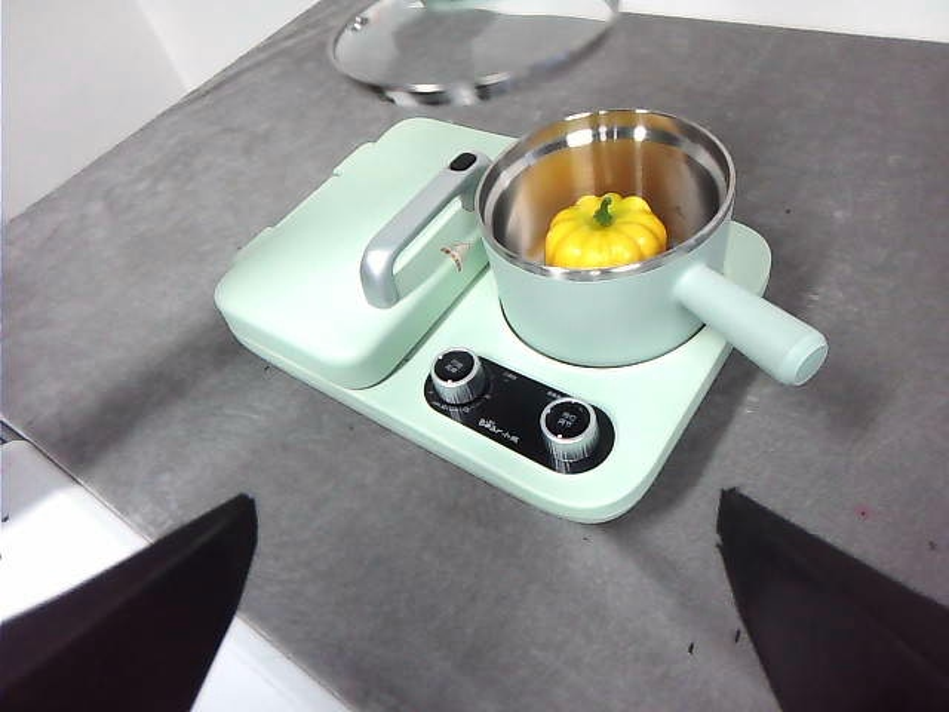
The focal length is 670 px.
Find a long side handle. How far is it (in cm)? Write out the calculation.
Position in the image: (460, 177)
Edge pixels: (365, 294), (478, 153)
Apparent span = sqrt((478 - 365)^2 + (294 - 153)^2) = 181 px
Actual span: about 13.3 cm
Depth = focal length * actual span / apparent span = 670 * 13.3 / 181 = 49.2 cm
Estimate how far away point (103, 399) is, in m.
0.58
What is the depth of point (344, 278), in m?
0.48
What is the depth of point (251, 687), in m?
0.40
